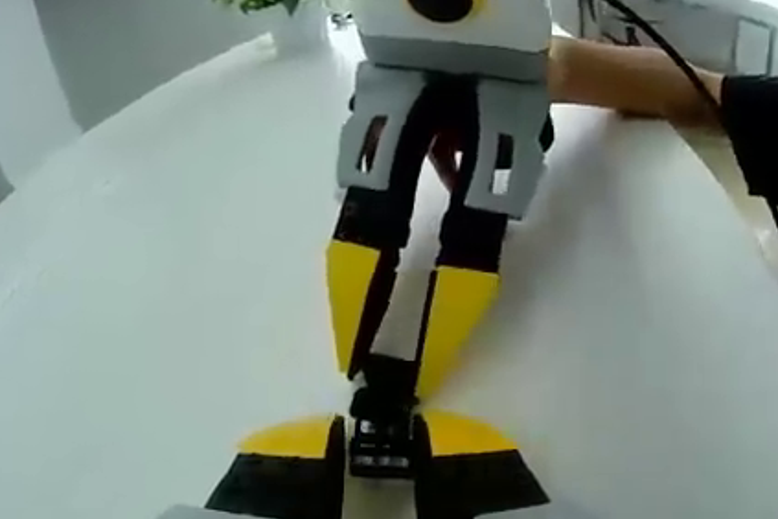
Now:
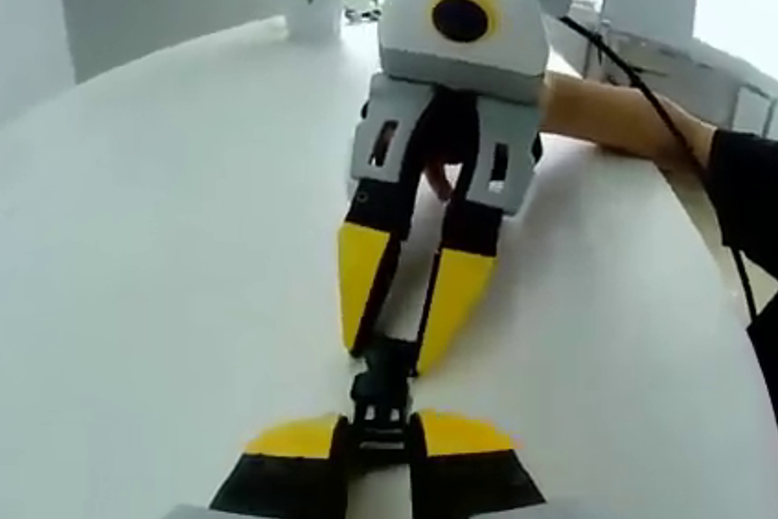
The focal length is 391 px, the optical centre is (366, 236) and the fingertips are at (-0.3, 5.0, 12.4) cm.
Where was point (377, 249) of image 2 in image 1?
[367, 269]
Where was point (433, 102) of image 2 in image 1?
[424, 91]
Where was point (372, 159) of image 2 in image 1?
[361, 162]
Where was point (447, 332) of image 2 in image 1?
[452, 345]
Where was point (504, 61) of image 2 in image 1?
[498, 38]
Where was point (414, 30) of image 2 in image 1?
[390, 13]
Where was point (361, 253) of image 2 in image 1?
[350, 274]
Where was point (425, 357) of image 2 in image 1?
[425, 379]
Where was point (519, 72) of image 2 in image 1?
[517, 49]
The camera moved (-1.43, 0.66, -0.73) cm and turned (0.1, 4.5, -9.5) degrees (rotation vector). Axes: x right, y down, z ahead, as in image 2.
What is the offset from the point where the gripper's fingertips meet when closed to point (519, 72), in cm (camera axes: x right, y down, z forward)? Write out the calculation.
Match in image 1: (517, 49)
Lens distortion: too large to triangulate
Estimated depth: about 14.7 cm
Right of the camera: about 6.5 cm
Down from the camera: about -7.0 cm
From the fingertips = (right, down, depth) - fingertips = (6.5, -7.0, 14.7) - (-0.3, 5.0, 12.4) = (6.8, -12.0, 2.3) cm
Between the fingers? no
